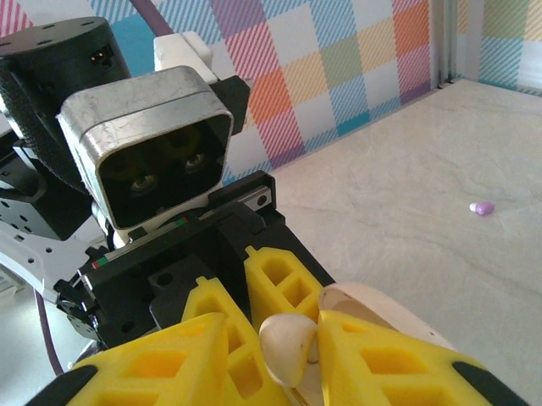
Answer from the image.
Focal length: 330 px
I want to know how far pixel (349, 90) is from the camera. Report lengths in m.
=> 0.731m
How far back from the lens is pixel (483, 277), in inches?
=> 14.4in
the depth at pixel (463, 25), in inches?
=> 27.2in
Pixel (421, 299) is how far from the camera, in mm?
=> 372mm
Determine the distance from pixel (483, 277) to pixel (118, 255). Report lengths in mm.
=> 386mm
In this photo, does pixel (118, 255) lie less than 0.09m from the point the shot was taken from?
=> no
